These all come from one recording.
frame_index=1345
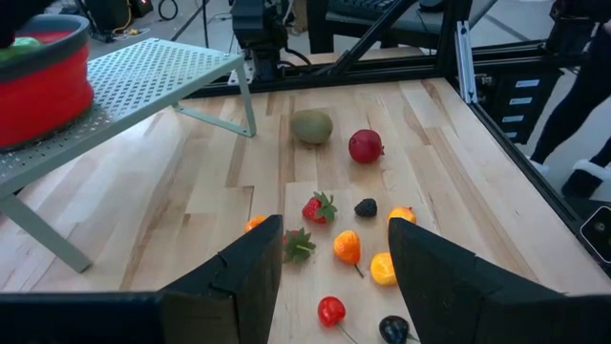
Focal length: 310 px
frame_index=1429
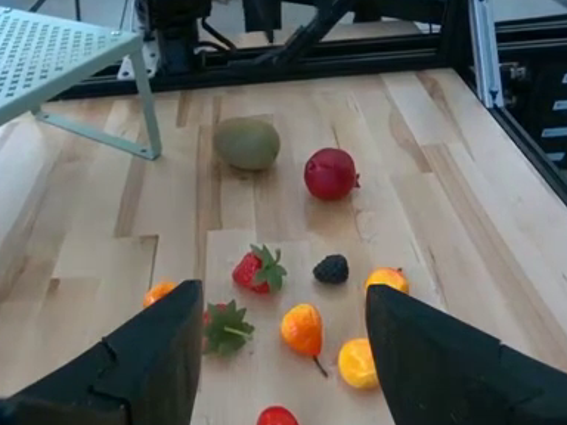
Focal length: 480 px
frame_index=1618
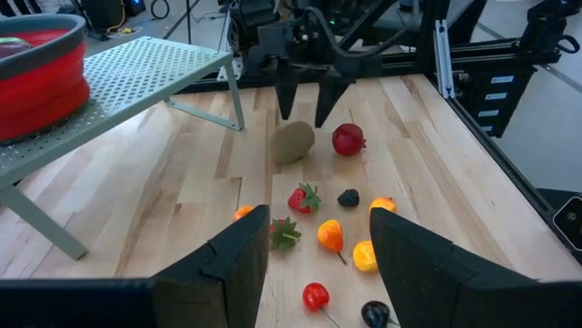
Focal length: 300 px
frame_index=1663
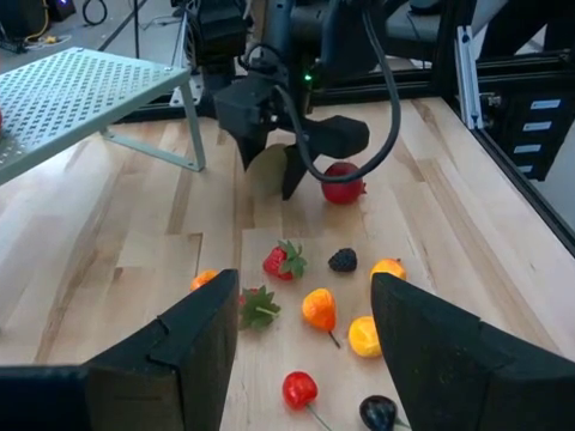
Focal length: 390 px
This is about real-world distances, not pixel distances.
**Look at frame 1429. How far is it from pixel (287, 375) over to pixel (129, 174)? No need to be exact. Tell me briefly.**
About 0.28 m, straight-line.

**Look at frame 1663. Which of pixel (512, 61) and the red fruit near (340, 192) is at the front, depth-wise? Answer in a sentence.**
The red fruit near (340, 192) is nearer the lens.

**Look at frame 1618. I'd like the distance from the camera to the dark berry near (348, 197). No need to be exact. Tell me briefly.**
Roughly 0.36 m.

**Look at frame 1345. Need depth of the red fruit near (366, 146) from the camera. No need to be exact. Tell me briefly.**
Maybe 0.42 m.

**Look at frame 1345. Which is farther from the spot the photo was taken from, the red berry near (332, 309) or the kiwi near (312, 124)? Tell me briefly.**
The kiwi, I'd say.

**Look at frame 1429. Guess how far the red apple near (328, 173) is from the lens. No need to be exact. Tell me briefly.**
Maybe 0.43 m.

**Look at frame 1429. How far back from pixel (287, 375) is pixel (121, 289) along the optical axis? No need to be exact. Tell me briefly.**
0.06 m more distance.

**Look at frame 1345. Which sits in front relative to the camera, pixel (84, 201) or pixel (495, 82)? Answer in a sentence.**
Pixel (84, 201) is nearer the lens.

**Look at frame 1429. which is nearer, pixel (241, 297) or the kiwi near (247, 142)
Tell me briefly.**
Pixel (241, 297), by the look of it.

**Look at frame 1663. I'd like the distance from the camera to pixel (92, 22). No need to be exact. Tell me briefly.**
3.78 m or so.

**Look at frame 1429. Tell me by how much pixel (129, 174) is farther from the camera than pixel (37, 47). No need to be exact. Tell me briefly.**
Around 0.08 m, I think.

